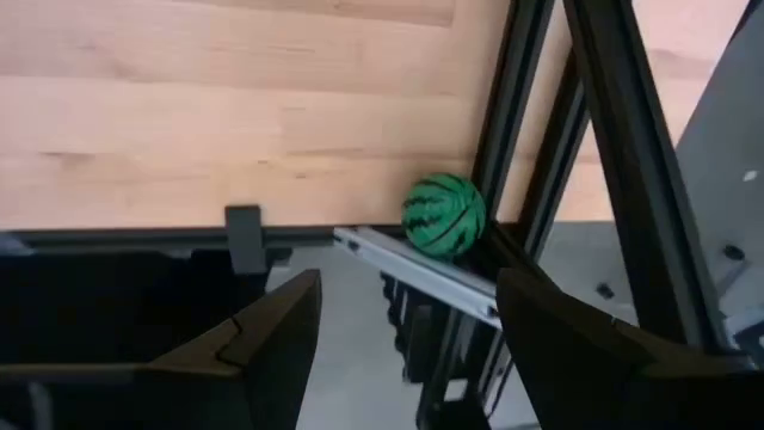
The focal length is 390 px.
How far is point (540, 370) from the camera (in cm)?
8.4
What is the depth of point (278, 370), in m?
0.07
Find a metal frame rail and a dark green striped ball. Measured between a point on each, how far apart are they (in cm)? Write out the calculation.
Metal frame rail: pixel (418, 274), depth ~ 28.1 cm
Dark green striped ball: pixel (442, 215), depth ~ 26.3 cm
Difference across the image ~ 4.4 cm
Depth difference = 28.1 - 26.3 = 1.8 cm
Total distance = sqrt(difference across the image**2 + depth difference**2) = sqrt(4.4**2 + 1.8**2) = 4.8 cm
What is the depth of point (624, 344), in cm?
6.5
